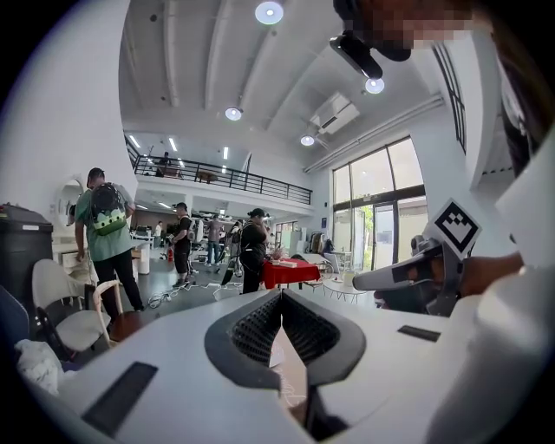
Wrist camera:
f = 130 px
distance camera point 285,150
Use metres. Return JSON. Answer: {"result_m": 5.94}
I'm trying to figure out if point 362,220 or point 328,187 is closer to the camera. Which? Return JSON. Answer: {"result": "point 362,220"}
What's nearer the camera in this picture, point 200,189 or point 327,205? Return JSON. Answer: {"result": "point 200,189"}
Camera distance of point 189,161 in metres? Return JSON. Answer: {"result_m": 4.22}
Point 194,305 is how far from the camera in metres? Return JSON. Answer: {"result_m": 1.55}
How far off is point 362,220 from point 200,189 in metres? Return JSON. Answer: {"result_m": 5.97}
